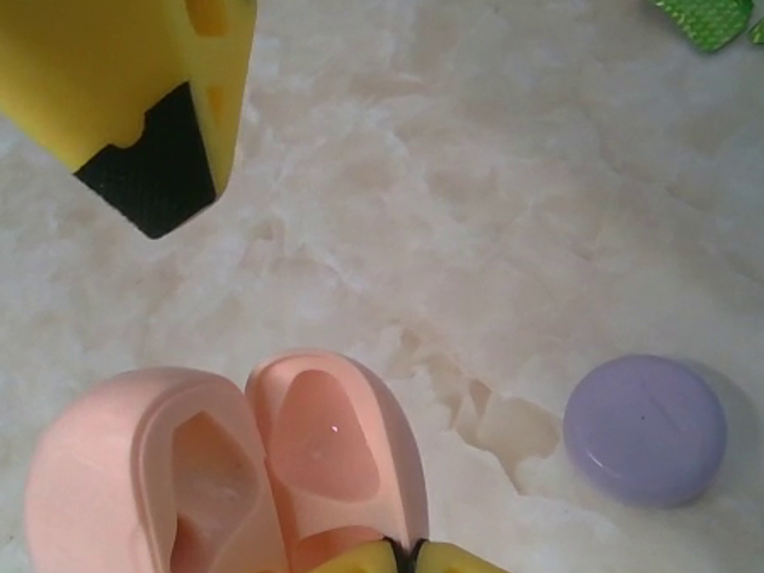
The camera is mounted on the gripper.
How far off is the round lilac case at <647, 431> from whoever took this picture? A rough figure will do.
The depth is 8 in.
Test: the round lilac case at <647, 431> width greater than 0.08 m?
no
